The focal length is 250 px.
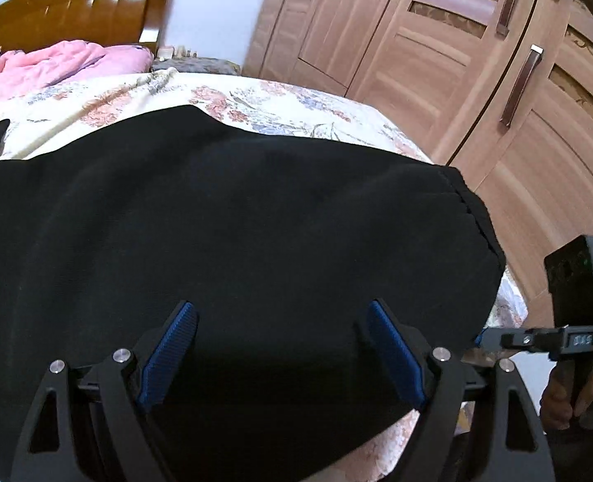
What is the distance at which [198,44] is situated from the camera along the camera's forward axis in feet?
4.00

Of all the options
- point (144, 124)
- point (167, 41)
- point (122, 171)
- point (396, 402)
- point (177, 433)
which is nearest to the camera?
point (177, 433)

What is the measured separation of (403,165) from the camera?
0.891ft

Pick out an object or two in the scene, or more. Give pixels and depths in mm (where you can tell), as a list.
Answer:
- wooden headboard [69, 11]
- floral bedsheet [284, 102]: 389 mm
- black pants [222, 230]: 159 mm
- pink quilt [36, 64]

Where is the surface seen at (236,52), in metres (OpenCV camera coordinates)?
(-0.396, -1.304, 1.369)

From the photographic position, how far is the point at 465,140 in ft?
1.33

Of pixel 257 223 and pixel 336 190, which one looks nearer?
pixel 257 223

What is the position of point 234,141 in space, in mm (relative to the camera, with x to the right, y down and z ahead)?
(-56, -91, 217)

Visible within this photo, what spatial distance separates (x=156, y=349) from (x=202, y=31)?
1.85 meters

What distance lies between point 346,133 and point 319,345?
0.35m

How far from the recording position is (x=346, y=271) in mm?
166

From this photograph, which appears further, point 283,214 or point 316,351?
point 283,214

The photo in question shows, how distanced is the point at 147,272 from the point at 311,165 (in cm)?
16.5

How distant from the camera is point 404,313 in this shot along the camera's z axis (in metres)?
0.16

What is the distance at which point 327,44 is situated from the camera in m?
0.70

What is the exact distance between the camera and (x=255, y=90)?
1.263 ft

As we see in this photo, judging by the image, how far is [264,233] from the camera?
16.9 centimetres

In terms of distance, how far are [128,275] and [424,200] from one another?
0.863ft
